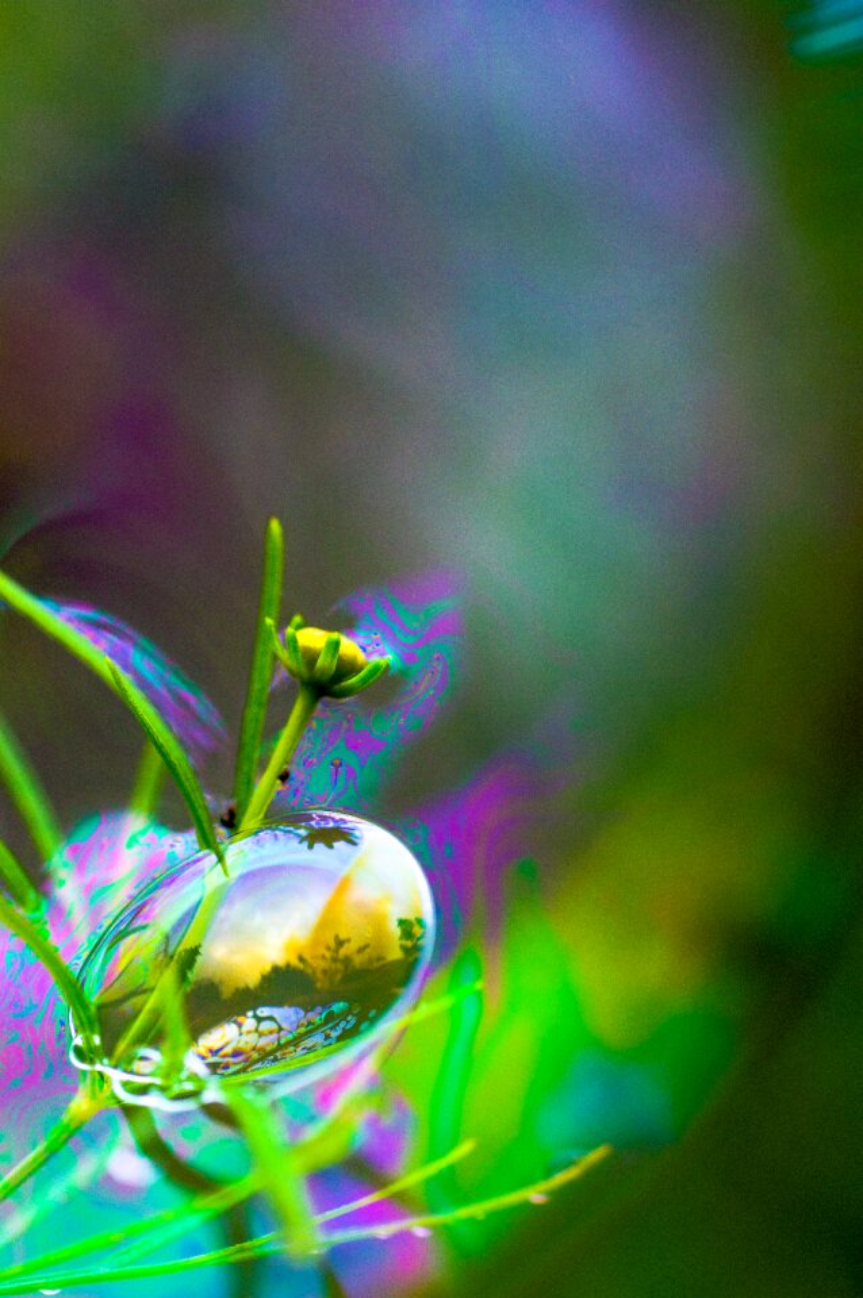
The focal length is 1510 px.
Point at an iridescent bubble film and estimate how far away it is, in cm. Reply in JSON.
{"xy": [268, 949], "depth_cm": 10.2}
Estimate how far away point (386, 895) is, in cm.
10.5
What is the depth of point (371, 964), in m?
0.104
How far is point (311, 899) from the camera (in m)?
0.104
